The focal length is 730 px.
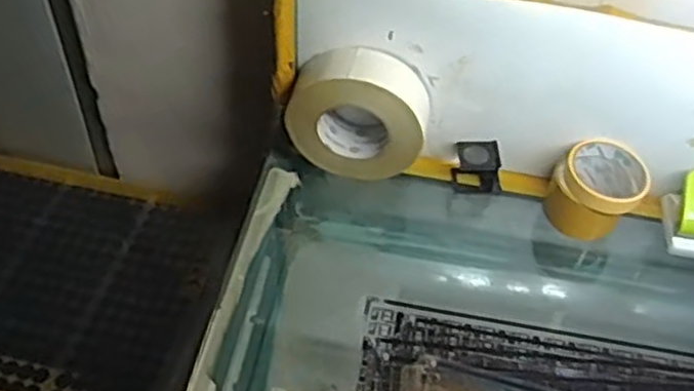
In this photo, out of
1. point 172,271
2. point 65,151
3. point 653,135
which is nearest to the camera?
point 653,135

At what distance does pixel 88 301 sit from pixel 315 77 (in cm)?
45.1

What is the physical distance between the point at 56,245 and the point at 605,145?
2.411ft

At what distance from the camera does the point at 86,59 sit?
37.25 inches

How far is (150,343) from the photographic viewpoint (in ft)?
3.074

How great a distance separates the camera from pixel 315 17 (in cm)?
75.7

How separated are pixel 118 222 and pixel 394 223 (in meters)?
0.397

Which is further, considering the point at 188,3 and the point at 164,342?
the point at 164,342

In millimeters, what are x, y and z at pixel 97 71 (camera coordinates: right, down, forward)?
(-316, -158, 956)

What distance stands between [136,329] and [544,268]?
54.2 cm

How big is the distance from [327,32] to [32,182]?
57.0 centimetres

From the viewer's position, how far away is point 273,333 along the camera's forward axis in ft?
2.960

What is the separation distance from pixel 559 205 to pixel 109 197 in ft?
2.150

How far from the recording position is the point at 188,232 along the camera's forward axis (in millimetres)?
1044

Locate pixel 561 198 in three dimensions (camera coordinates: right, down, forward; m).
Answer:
(0.236, 0.003, 0.790)

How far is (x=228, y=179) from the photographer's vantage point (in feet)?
3.375

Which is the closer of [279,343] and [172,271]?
[279,343]

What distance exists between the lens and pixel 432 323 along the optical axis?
2.364ft

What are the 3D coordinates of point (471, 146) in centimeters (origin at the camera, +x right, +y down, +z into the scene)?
(14.2, -5.6, 83.0)

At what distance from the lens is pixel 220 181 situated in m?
1.034

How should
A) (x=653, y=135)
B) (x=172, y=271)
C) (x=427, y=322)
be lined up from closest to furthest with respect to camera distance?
(x=427, y=322), (x=653, y=135), (x=172, y=271)

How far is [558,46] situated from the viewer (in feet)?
2.340

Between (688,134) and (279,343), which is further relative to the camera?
(279,343)
